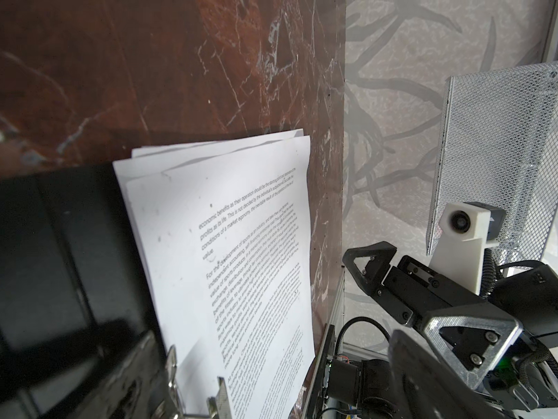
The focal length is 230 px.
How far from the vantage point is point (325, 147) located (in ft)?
1.320

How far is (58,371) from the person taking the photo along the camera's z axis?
0.229 feet

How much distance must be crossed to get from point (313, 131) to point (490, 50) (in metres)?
0.453

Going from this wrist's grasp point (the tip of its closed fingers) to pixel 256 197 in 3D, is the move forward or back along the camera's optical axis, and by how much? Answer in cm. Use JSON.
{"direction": "forward", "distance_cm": 8.1}

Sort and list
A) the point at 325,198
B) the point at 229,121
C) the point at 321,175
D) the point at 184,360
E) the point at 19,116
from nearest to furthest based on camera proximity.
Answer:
the point at 19,116 → the point at 184,360 → the point at 229,121 → the point at 321,175 → the point at 325,198

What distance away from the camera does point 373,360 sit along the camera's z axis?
0.459m

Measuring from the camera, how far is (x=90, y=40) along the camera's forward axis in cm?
7.4

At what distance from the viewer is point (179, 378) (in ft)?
0.368

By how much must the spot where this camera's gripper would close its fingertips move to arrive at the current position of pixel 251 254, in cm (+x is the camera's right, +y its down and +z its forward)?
(-1.7, -1.9, 8.3)

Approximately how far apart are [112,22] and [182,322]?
118mm

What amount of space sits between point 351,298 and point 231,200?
0.732 metres

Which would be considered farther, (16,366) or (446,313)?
(446,313)

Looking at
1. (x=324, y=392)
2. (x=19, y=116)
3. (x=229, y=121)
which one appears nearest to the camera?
(x=19, y=116)

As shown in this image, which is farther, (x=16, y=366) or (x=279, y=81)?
(x=279, y=81)

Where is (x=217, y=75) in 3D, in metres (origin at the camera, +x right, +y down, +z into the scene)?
(-0.035, -0.071, 0.133)

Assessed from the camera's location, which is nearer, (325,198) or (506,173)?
(325,198)

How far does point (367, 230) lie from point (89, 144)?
27.15 inches

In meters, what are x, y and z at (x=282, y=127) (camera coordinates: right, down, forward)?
(0.003, -0.074, 0.226)

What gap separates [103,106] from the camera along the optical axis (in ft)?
0.258

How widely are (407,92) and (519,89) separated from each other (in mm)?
192

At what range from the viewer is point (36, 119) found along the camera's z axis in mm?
63

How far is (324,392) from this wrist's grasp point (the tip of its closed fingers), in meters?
0.470

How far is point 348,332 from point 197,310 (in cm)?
81.8

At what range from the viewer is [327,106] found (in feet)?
1.296

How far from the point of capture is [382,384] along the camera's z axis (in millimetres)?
415

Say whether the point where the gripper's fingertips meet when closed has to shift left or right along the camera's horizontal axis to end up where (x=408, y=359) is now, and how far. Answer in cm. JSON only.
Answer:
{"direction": "right", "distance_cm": 4.7}

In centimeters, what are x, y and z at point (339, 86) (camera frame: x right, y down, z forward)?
(12.6, -23.9, 49.0)
